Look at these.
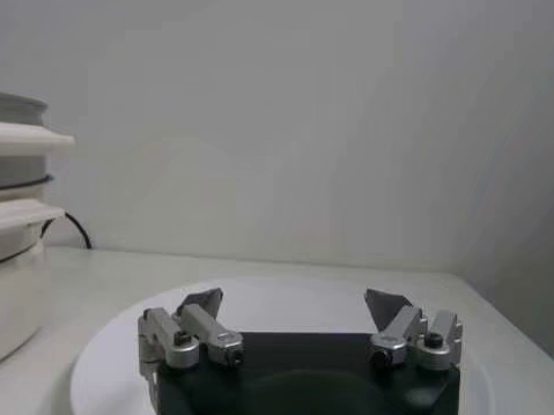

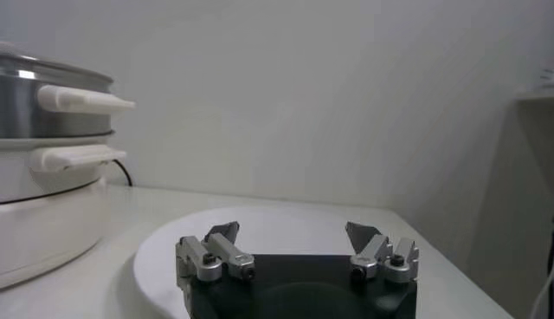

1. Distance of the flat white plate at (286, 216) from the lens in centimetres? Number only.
48.9
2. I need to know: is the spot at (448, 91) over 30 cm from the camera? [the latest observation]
Yes
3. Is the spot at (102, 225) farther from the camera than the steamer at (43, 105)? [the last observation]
Yes
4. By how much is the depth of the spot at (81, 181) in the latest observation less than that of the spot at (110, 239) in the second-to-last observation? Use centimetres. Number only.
31.9
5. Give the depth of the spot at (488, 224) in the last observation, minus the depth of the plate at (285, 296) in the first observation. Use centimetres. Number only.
21.2
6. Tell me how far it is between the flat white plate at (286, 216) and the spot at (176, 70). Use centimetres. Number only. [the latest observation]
40.8
